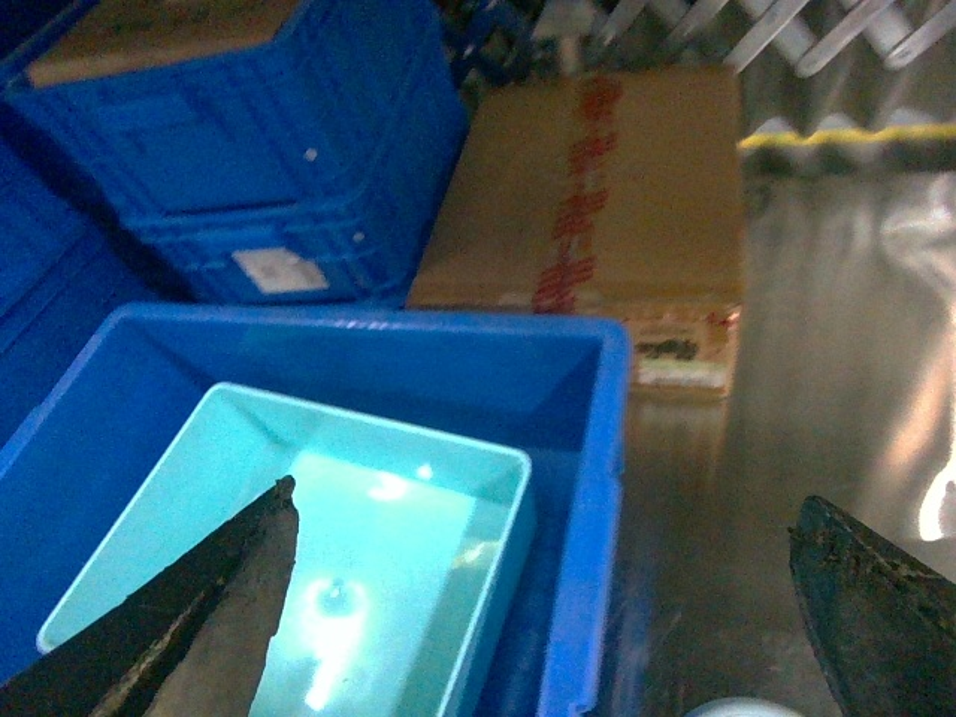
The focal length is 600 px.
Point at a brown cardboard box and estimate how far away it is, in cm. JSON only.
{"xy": [595, 197], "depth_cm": 75.0}
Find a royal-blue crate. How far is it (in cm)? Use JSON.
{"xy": [277, 123], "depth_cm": 56.5}
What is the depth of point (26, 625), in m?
0.497
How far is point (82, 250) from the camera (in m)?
0.717
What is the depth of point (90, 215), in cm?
73.3
